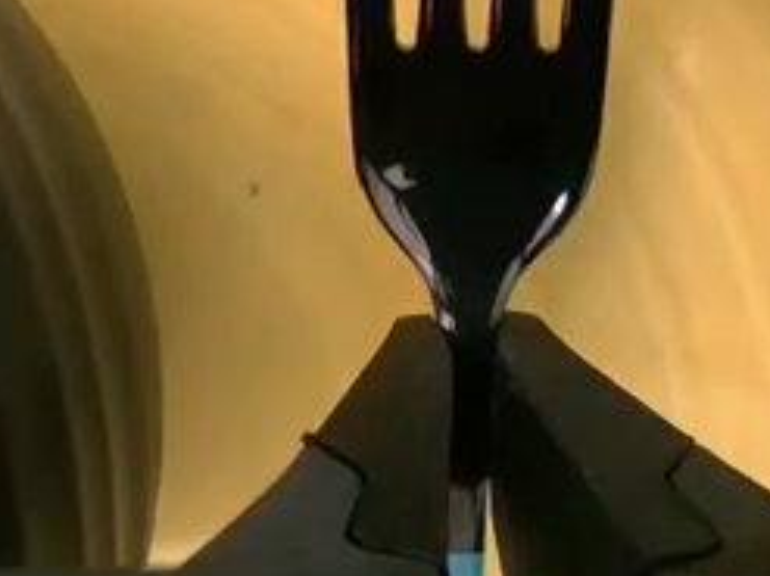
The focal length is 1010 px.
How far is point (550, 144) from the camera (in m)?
0.099
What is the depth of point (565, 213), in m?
0.100
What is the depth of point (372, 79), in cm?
10.1
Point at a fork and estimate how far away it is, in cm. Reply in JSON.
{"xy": [475, 119], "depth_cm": 10.0}
